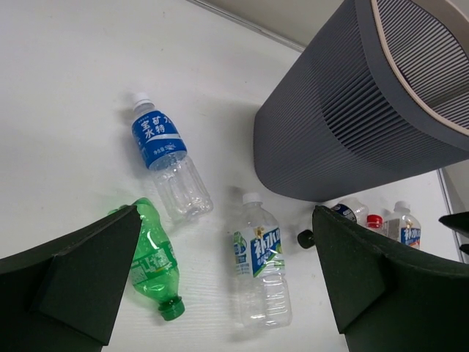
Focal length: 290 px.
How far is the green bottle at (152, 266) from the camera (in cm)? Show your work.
Real size ≈ 15.6 cm
Edge pixels: (138, 199), (164, 319)
Size in the image = √((164 − 138)² + (319 − 199)²) = 123 px
Depth = focal length × real size / size in the image = 290 × 15.6 / 123 = 36.8 cm
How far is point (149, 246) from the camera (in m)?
0.35
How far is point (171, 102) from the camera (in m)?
0.50
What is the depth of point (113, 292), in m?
0.12
